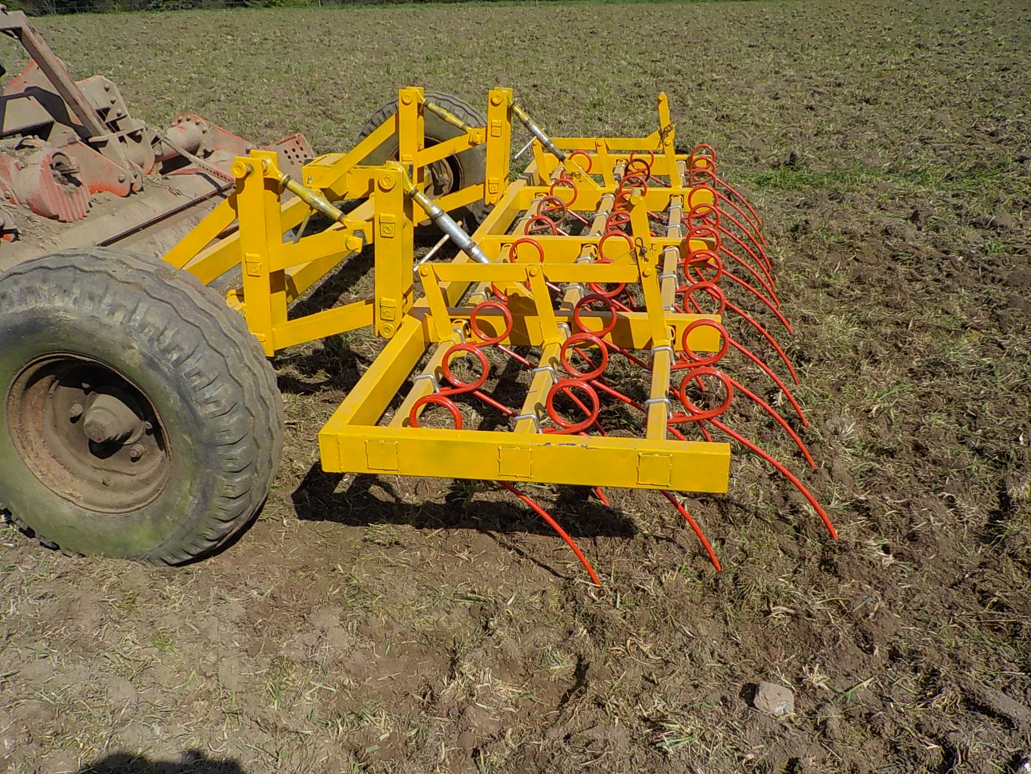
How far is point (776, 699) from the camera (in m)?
2.785
